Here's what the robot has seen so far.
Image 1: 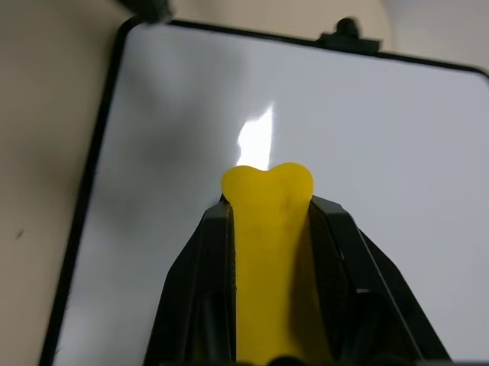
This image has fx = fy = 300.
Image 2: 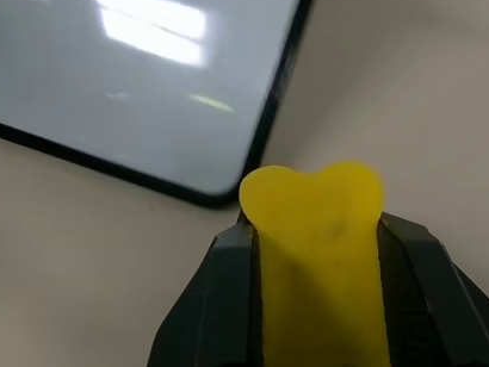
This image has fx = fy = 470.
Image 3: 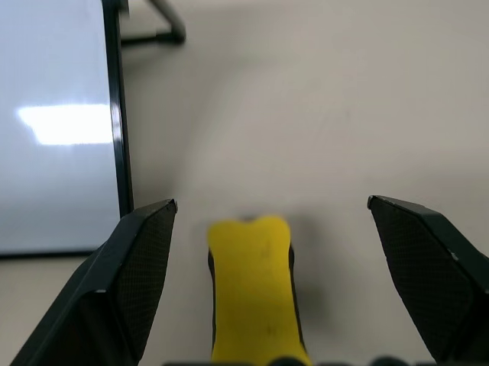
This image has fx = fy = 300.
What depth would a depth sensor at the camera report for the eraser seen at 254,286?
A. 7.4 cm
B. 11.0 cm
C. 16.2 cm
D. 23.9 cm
B
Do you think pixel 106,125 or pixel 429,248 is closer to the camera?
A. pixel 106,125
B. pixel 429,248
B
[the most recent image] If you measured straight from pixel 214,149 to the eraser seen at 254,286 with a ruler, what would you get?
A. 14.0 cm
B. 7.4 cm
B
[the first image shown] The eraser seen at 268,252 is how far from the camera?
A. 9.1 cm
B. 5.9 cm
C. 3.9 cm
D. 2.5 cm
A
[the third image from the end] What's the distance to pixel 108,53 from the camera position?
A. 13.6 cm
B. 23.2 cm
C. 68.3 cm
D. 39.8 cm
A
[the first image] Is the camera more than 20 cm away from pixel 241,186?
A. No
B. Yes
A
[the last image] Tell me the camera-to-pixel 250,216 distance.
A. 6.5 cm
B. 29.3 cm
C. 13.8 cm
C
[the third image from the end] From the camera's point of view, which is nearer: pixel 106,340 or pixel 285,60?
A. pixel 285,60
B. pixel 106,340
B
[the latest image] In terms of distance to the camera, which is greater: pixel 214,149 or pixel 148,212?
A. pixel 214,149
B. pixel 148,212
A
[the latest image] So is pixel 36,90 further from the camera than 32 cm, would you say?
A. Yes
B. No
B
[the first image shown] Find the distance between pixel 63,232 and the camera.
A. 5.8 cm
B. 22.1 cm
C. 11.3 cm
C
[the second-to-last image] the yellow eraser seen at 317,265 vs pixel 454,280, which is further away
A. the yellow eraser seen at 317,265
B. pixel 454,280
A
